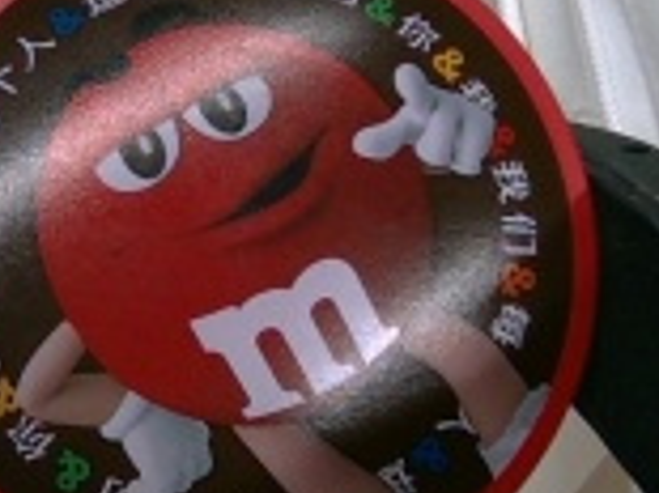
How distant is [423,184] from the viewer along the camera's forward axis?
0.085 metres

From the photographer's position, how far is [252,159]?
8.2cm

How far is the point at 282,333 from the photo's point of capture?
82 millimetres

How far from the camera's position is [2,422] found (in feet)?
0.255

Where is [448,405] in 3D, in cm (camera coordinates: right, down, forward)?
(1.0, 1.4, 8.5)

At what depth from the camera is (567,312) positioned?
0.088 m

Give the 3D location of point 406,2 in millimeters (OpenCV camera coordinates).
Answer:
(7, -22, 85)

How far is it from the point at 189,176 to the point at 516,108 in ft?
0.099

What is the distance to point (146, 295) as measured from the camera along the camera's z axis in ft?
0.263

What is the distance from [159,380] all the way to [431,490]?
2.5 centimetres

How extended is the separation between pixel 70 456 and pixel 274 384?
1.9 centimetres

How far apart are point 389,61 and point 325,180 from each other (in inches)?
0.49

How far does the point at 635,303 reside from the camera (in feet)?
0.293

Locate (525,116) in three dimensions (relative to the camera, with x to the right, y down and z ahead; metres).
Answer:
(0.017, -0.012, 0.087)

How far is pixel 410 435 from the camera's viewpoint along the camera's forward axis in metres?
0.084

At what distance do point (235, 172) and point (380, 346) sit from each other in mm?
20

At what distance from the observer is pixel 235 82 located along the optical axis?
0.269 feet

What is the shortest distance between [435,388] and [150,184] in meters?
0.031
